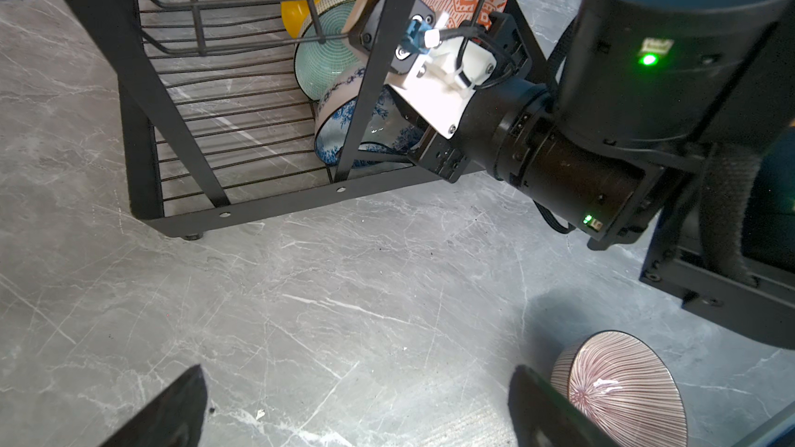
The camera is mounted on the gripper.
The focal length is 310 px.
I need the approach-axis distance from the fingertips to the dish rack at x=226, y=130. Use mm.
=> 263mm
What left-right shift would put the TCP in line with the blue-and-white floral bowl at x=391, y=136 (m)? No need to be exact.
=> right: 0.04m
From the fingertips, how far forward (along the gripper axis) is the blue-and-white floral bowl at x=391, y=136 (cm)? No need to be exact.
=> 26cm
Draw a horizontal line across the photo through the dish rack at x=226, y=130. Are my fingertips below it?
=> yes
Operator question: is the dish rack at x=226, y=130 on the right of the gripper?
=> no
